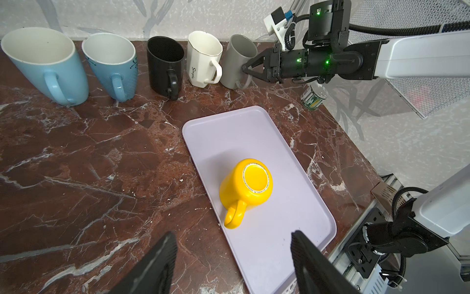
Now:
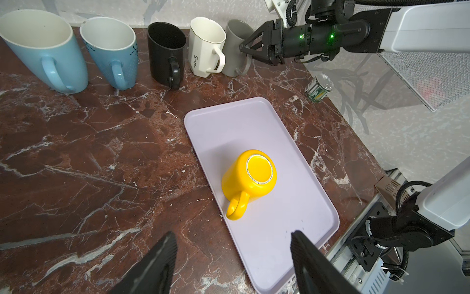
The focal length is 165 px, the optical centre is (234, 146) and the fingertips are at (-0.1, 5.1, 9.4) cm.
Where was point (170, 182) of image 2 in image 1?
[168, 191]
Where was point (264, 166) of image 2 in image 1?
[260, 175]
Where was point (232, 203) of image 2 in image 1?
[230, 211]
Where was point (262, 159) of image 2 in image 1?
[258, 167]
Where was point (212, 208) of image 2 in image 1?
[210, 217]
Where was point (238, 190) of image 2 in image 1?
[235, 199]
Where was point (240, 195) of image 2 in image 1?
[237, 203]
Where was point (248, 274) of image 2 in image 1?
[246, 283]
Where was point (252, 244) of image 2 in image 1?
[250, 252]
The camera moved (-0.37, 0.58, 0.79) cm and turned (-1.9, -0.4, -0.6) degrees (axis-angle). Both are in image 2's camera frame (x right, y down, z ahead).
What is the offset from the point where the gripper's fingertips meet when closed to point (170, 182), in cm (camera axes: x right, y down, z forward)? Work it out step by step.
In image 1: (168, 191)
Lens distortion: small
Corrected for the turn = (168, 191) rotated by (1.9, 0.4, 0.6) degrees = (169, 184)
Disparity in y = 184 - 182 = 2 px, too small to triangulate
Estimated depth ≈ 32.1 cm
Right of the camera ≈ -12.4 cm
Down from the camera ≈ 6.6 cm
From the fingertips = (right, down, depth) - fingertips = (-12.4, 6.6, 32.1) - (-0.1, 5.1, 9.4) = (-12.3, 1.5, 22.7) cm
Would the fingertips close on that exact spot? no
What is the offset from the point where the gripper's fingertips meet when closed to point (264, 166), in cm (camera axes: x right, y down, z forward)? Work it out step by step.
In image 1: (260, 175)
Lens distortion: small
Corrected for the turn = (260, 175) rotated by (1.9, 0.4, 0.6) degrees = (261, 170)
Disparity in y = 170 - 166 = 4 px, too small to triangulate
Estimated depth ≈ 29.0 cm
Right of the camera ≈ 5.2 cm
Down from the camera ≈ 3.3 cm
From the fingertips = (right, down, depth) - fingertips = (5.2, 3.3, 29.0) - (-0.1, 5.1, 9.4) = (5.3, -1.8, 19.6) cm
Would the fingertips close on that exact spot? no
